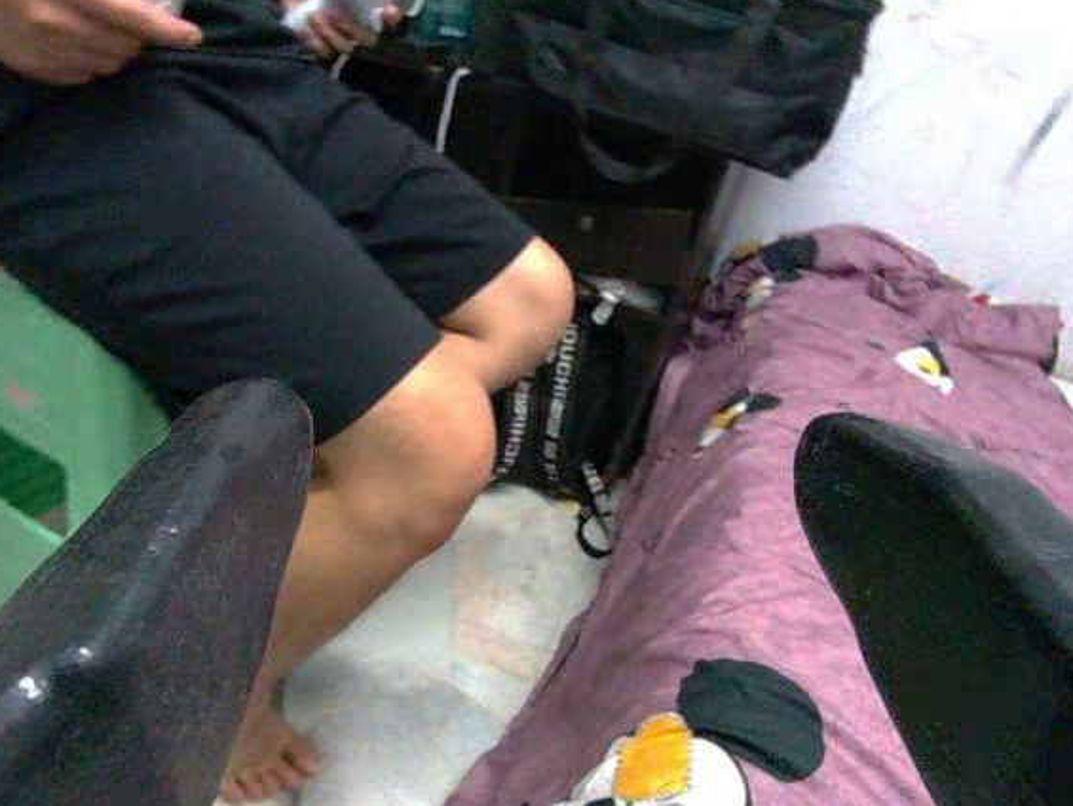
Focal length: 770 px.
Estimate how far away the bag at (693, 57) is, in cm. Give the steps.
True size ~ 41.5 cm
Endpoints: (519, 57), (861, 57)
Apparent size = 861 - 519 = 342 px
Depth = focal length * true size / apparent size = 770 * 41.5 / 342 = 93.4 cm
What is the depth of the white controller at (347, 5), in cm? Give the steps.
True size ~ 8.8 cm
Endpoints: (297, 5), (390, 5)
Apparent size = 390 - 297 = 93 px
Depth = focal length * true size / apparent size = 770 * 8.8 / 93 = 72.9 cm
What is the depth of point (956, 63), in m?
1.133
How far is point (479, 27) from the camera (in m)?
1.080
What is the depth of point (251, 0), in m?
0.638
